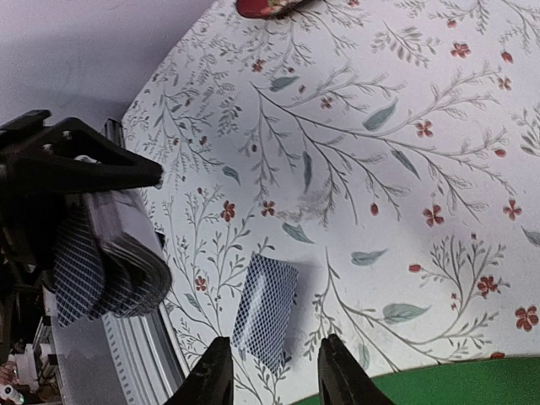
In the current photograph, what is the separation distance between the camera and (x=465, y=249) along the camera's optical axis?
5.89 inches

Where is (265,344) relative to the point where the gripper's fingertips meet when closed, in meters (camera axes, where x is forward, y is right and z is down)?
(0.104, -0.006, 0.055)

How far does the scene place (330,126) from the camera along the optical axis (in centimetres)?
22.6

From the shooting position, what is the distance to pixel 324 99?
236 millimetres

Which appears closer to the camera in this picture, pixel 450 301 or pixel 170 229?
pixel 450 301

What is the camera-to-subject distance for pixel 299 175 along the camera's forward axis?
9.18 inches

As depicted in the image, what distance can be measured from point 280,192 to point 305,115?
2.82 inches

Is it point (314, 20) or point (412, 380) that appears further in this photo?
point (314, 20)

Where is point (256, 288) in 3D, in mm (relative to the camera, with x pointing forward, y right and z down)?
(210, -12, 66)

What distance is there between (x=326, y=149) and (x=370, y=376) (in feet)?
0.57

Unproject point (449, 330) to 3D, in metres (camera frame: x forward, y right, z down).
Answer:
(0.143, 0.110, 0.081)

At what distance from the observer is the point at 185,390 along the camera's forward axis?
60 mm

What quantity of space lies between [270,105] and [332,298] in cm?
18.4

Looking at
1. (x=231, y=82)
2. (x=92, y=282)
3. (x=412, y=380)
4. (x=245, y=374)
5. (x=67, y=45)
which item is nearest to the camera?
(x=92, y=282)

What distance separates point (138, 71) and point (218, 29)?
0.752ft

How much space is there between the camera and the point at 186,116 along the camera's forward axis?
1.151 feet

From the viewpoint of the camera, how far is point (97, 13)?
0.37 meters

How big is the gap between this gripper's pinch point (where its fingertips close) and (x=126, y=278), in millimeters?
67

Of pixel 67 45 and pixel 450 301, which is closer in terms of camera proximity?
pixel 450 301

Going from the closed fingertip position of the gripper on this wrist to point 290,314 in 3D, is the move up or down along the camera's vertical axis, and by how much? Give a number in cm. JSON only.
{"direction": "down", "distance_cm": 3.4}

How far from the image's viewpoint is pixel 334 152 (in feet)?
0.72

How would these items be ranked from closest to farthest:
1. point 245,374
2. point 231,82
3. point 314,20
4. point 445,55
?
1. point 445,55
2. point 245,374
3. point 314,20
4. point 231,82

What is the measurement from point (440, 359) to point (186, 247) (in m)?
0.25

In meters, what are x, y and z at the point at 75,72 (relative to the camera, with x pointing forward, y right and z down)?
(0.427, -0.377, -0.246)

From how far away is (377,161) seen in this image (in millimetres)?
197

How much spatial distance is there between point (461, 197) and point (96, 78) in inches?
23.85

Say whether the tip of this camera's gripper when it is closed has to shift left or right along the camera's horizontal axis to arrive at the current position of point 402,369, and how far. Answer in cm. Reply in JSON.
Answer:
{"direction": "right", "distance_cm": 8.4}
